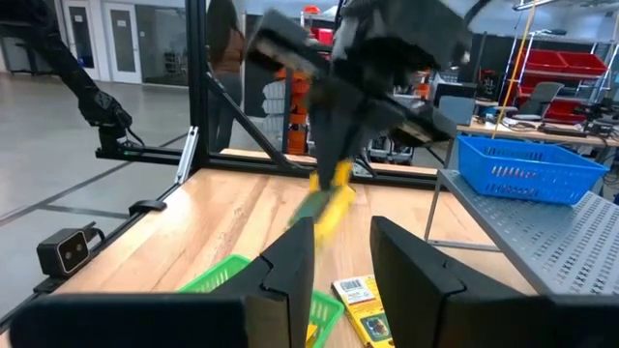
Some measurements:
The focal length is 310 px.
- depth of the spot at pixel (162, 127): 3724 millimetres
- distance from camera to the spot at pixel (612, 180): 2783 millimetres
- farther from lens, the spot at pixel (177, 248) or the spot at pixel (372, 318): the spot at pixel (177, 248)
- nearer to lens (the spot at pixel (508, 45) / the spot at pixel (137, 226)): the spot at pixel (137, 226)
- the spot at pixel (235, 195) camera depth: 668 millimetres
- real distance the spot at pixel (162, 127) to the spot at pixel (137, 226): 3605 millimetres
